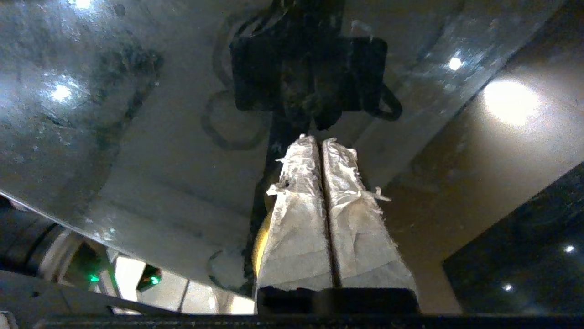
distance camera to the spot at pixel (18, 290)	27.2 centimetres
